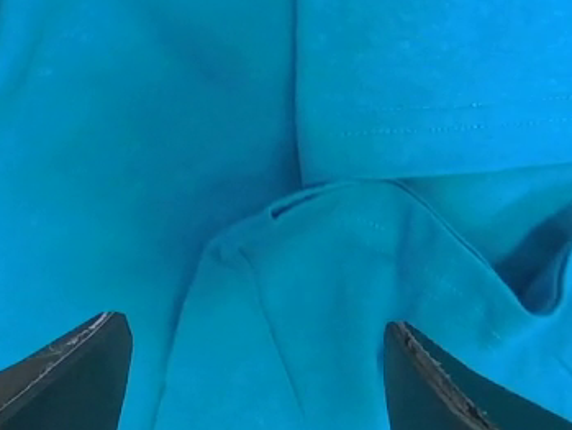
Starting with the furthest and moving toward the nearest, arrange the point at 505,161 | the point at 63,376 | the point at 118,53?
the point at 505,161 > the point at 118,53 > the point at 63,376

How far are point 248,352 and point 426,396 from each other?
115 millimetres

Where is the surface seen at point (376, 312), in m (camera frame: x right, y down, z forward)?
(0.031, 0.033, 0.218)

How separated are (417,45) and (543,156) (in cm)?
5.7

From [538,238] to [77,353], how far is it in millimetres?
166

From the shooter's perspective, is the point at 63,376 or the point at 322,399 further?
the point at 322,399

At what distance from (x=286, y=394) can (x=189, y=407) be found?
1.32 inches

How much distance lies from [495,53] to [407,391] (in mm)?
123

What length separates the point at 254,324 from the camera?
0.694 feet

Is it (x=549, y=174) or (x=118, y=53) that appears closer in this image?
(x=118, y=53)

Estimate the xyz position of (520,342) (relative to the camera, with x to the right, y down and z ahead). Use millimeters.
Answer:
(83, 45, 226)

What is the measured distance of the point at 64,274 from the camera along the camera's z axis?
7.72 inches

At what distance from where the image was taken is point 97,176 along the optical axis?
19.0cm

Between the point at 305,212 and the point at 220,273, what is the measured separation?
3.3 centimetres

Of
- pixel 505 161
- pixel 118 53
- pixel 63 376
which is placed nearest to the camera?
pixel 63 376

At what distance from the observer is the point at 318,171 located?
0.199m

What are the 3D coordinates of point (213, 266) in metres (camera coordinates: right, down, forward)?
(-0.023, 0.017, 0.204)

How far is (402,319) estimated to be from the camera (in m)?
0.220

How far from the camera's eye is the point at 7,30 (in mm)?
175

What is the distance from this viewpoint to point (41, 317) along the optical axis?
0.198 m

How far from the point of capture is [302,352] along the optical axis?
0.217 meters

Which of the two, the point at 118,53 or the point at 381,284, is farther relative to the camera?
the point at 381,284

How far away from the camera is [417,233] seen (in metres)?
0.211
